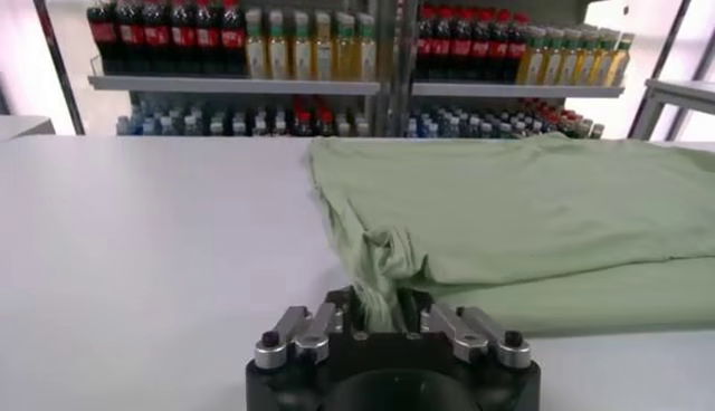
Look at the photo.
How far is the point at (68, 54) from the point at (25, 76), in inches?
My estimate is 24.5 in.
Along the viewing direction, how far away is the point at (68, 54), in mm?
Close to 1187 mm.
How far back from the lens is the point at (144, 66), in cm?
Approximately 93.9 cm.
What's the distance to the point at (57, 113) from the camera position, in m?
About 1.635 m.
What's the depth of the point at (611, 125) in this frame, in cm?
It's 212.2 cm away.
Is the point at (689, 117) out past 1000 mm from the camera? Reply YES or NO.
YES
